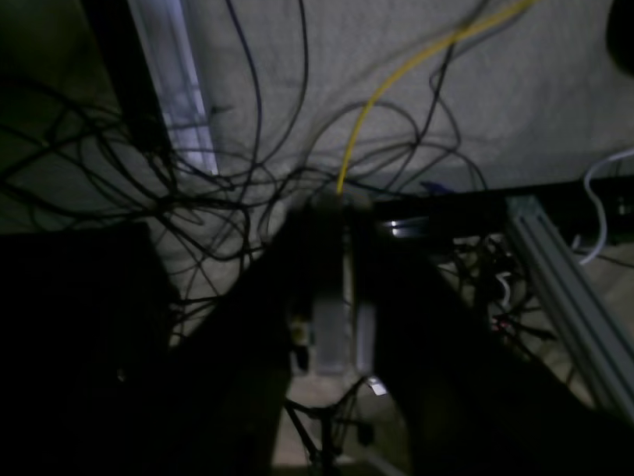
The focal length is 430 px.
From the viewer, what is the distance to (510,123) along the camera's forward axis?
0.998 ft

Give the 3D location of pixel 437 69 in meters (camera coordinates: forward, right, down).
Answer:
(0.278, 0.080, -0.110)

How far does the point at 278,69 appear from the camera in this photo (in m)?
0.28

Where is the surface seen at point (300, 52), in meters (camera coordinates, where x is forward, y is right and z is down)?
(0.269, -0.010, -0.115)

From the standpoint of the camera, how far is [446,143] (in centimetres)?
31.3

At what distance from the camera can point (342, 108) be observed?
293mm

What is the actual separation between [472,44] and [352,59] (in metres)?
0.08

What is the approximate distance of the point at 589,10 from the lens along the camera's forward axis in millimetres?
257

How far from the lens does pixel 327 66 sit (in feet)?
0.90

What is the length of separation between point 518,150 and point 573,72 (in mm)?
62

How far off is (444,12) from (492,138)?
0.10 m

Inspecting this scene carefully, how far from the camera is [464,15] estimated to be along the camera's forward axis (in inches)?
10.13

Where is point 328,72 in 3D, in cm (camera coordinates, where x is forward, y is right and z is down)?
(27.7, 0.8, -10.6)

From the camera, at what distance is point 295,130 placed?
30.3 centimetres

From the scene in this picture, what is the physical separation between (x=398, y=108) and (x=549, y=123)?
11.5 cm

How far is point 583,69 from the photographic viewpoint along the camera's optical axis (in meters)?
0.28

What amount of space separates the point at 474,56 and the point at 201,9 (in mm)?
170

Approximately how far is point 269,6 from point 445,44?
0.363ft
